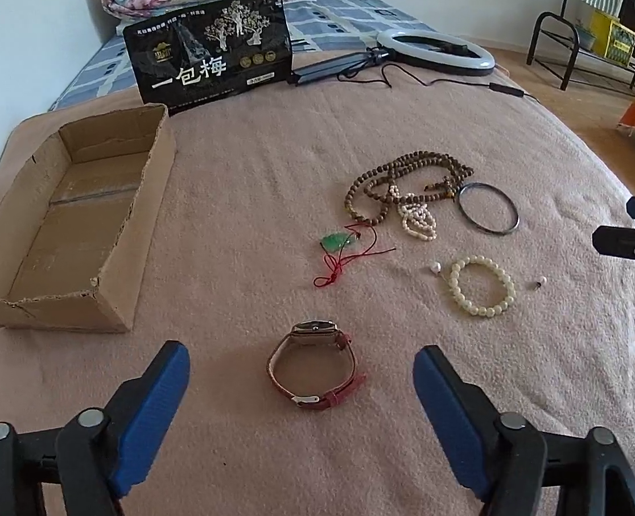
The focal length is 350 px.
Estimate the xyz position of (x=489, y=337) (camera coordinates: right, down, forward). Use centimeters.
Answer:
(14.6, 6.7, 26.7)

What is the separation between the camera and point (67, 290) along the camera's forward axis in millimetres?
274

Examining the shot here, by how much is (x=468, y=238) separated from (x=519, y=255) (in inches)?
2.37

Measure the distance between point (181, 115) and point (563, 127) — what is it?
0.667m

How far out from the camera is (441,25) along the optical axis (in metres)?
1.600

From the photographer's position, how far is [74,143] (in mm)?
368

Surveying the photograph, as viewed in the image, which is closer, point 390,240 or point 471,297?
point 471,297

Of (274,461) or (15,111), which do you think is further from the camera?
(15,111)

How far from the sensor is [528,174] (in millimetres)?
401

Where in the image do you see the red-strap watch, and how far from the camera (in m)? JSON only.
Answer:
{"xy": [317, 364], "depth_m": 0.254}

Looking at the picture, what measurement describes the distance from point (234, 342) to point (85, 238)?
209mm

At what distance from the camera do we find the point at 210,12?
390 mm

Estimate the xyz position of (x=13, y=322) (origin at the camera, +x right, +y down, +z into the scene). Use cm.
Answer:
(-29.1, 6.4, 23.8)

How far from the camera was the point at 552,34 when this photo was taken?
1.403m

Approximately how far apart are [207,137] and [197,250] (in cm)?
19.2

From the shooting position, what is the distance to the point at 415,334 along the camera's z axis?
0.884 ft

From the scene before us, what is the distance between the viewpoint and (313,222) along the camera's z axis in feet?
1.110

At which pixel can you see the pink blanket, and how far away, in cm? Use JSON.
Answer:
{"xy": [552, 353], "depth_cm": 25.5}

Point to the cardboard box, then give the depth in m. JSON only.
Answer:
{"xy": [70, 221], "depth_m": 0.329}

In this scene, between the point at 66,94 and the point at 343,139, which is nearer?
the point at 343,139
